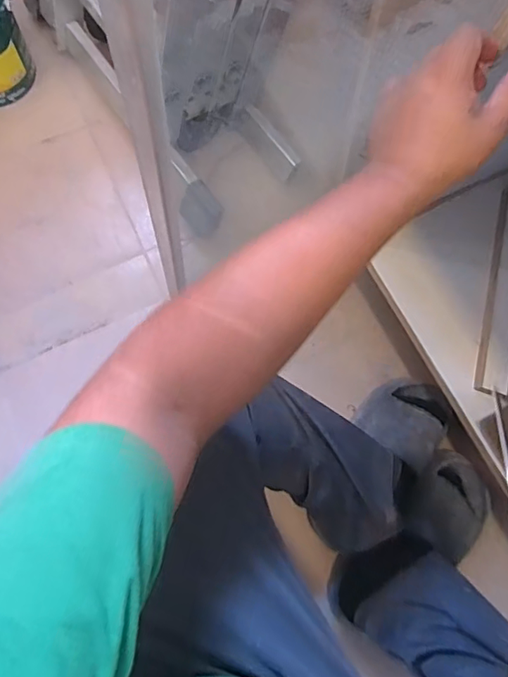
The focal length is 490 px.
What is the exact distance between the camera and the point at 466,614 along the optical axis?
67.5 centimetres

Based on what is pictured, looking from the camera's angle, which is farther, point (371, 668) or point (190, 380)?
point (371, 668)

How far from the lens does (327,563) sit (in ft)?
2.746

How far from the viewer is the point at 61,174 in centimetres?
92.9

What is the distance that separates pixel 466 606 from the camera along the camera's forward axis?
68.4 cm

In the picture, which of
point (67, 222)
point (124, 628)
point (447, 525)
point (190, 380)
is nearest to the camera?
point (124, 628)

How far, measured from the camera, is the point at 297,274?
0.333m

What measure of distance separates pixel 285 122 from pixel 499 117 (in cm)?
58.2

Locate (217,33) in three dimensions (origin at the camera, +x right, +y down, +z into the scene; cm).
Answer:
(-5.3, -45.0, 65.7)

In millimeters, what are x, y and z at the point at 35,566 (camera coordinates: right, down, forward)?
(-91, 92, 212)

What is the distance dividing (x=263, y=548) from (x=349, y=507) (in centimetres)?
25.9

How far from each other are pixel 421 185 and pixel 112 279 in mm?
658

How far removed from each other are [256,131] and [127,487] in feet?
2.783

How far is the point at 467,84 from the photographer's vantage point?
1.102ft

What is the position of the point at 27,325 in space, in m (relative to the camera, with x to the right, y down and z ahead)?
(-0.409, -0.026, 0.854)

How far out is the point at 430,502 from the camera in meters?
0.764

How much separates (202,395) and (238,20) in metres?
0.614

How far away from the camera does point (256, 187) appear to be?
3.202 feet

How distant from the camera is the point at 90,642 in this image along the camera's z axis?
0.698 feet

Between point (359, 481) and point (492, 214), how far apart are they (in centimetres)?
46.0

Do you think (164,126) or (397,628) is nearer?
(397,628)

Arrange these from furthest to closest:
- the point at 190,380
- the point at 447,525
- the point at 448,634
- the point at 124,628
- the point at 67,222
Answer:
the point at 67,222
the point at 447,525
the point at 448,634
the point at 190,380
the point at 124,628
